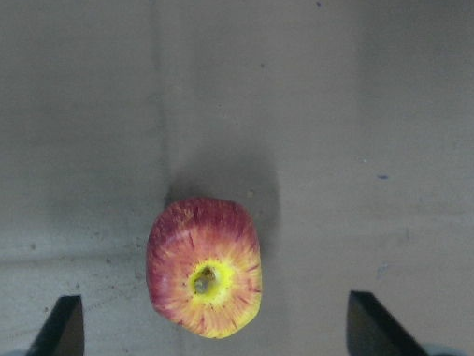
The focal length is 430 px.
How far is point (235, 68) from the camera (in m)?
0.260
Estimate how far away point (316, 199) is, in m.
0.272
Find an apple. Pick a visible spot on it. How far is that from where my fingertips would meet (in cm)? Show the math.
Where the fingertips would meet: pixel (212, 305), depth ≈ 16.0 cm
Apple: pixel (204, 264), depth ≈ 21.7 cm
Ahead = object depth - fingertip depth = 21.7 - 16.0 = 5.7 cm
Right of the fingertips ≈ 0.0 cm
Down from the fingertips ≈ 0.0 cm
Total distance = sqrt(ahead^2 + right^2 + down^2) = sqrt(5.7^2 + 0.0^2 + 0.0^2) = 5.7 cm
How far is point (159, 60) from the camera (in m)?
0.258
